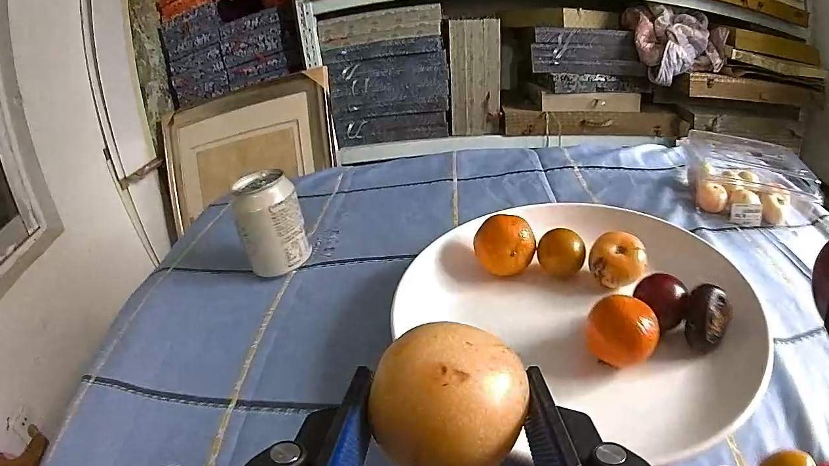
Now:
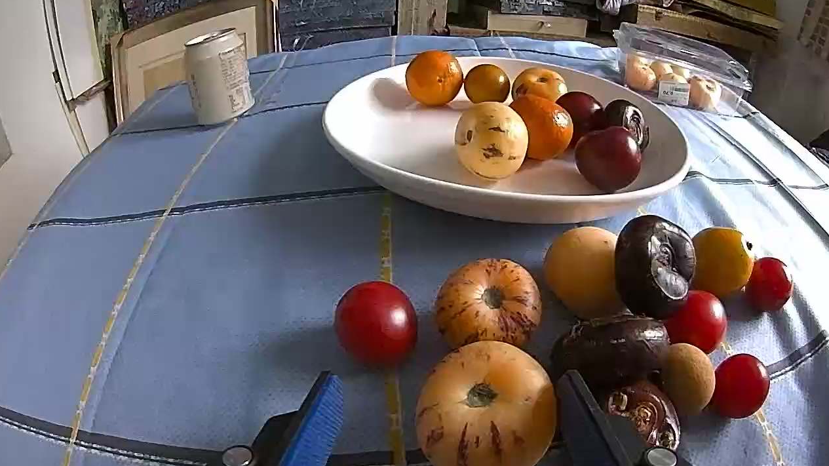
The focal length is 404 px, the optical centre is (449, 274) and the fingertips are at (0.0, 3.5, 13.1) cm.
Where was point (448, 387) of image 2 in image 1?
out of view
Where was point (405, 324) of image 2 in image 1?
out of view
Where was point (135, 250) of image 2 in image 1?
[205, 447]
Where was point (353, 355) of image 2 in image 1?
out of view
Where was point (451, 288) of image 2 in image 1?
out of view
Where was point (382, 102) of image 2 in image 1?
[451, 274]
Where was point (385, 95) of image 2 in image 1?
[454, 263]
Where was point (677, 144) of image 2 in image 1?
[758, 322]
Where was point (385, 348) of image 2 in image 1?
out of view
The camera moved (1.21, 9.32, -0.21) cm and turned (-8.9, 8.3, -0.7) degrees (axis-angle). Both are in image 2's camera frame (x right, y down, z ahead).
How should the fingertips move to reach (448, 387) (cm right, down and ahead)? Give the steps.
In image 1: out of view, so can't triangulate
Depth: about 12.1 cm
Right of the camera = (x - centre x) * depth / focal length = (448 - 449) * 12.1 / 404 = 0.0 cm
Down from the camera = (y - centre y) * depth / focal length = (387 - 274) * 12.1 / 404 = 3.4 cm
From the fingertips = (right, down, depth) - fingertips = (0.0, 3.4, 12.1) - (0.0, 3.5, 13.1) = (0.0, -0.1, -1.0) cm
Would the fingertips close on that exact spot? yes
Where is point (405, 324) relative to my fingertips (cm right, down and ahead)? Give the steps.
In image 1: out of view, so can't triangulate
Depth: about 14.6 cm
Right of the camera = (x - centre x) * depth / focal length = (405 - 449) * 14.6 / 404 = -1.6 cm
Down from the camera = (y - centre y) * depth / focal length = (324 - 274) * 14.6 / 404 = 1.8 cm
From the fingertips = (right, down, depth) - fingertips = (-1.6, 1.8, 14.6) - (0.0, 3.5, 13.1) = (-1.6, -1.7, 1.5) cm
Would the fingertips close on that exact spot? no
